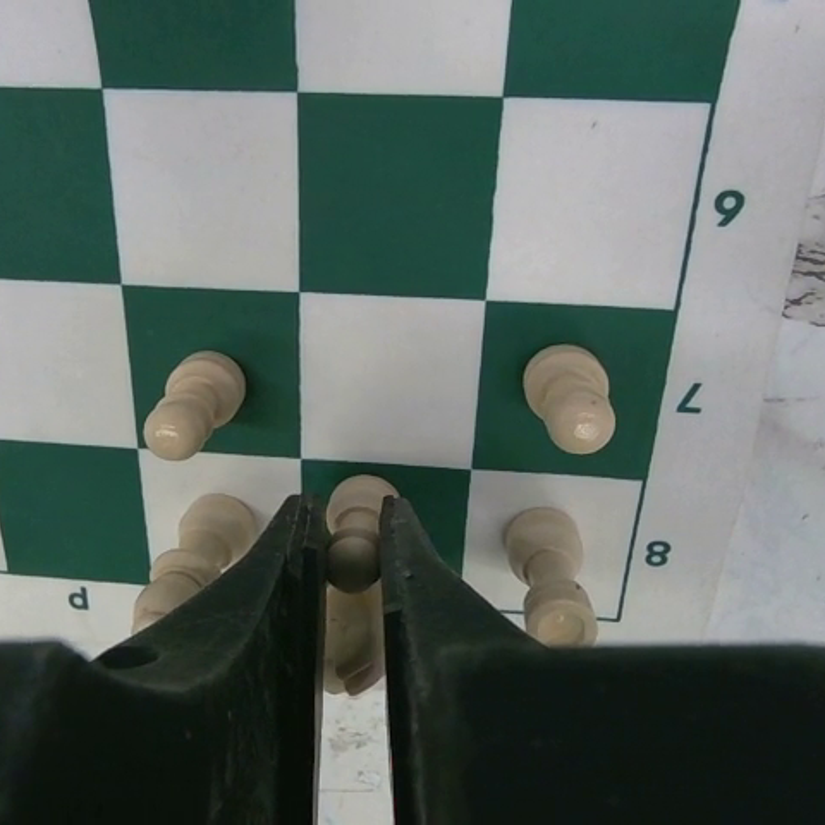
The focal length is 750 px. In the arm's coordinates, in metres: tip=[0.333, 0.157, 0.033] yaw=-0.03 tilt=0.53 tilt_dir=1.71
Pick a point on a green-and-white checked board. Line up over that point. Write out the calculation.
Green-and-white checked board: at (4, 198)
Spot straight below the gripper: (363, 479)
Error right in the image ≈ -0.071 m
Error up in the image ≈ 0.060 m
Image right, in the arm's axes = (cos(yaw), sin(yaw)) = (cos(-0.03), sin(-0.03)) = (1.000, -0.030)
Image up, in the arm's axes = (-sin(yaw), cos(yaw)) = (0.030, 1.000)
Move = error right · image right + error up · image up = -0.071 · (1.000, -0.030) + 0.060 · (0.030, 1.000) = (-0.069, 0.062) m
Goal = tip + move = (0.333, 0.157) + (-0.069, 0.062) = (0.264, 0.219) m
Distance to move = √((-0.069)² + 0.062²) = 0.093 m
Lined up already (within 0.02 m)? 0.093 ≥ 0.02, so no
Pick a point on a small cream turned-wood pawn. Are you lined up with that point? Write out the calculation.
Small cream turned-wood pawn: at (201, 399)
Spot straight below the gripper: (363, 479)
Error right in the image ≈ -0.029 m
Error up in the image ≈ 0.023 m
Image right, in the arm's axes = (cos(yaw), sin(yaw)) = (cos(-0.03), sin(-0.03)) = (1.000, -0.030)
Image up, in the arm's axes = (-sin(yaw), cos(yaw)) = (0.030, 1.000)
Move = error right · image right + error up · image up = -0.029 · (1.000, -0.030) + 0.023 · (0.030, 1.000) = (-0.028, 0.024) m
Goal = tip + move = (0.333, 0.157) + (-0.028, 0.024) = (0.305, 0.181) m
Distance to move = √((-0.028)² + 0.024²) = 0.037 m
Lined up (within 0.02 m)? 0.037 ≥ 0.02, so no
